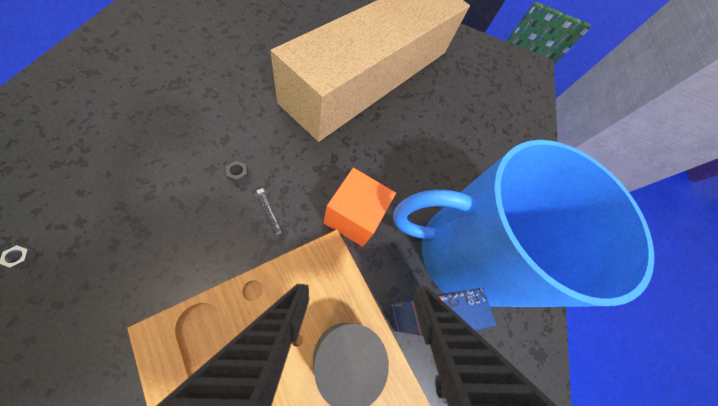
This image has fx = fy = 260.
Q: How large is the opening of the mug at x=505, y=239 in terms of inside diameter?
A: Around 3.6 inches
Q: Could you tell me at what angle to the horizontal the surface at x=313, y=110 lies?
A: Around 90 degrees
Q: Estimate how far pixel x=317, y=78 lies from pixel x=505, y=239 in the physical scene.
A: Around 7.0 inches
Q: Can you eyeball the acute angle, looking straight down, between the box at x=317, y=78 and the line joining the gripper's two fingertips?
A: Around 48 degrees
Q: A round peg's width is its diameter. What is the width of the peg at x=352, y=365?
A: Around 1.7 inches
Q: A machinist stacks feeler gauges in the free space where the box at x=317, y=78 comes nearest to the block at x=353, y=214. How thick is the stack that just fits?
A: Around 2.2 inches
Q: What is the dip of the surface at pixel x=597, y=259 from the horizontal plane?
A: Around 89 degrees
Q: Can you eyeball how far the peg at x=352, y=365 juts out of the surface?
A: Around 1.3 inches
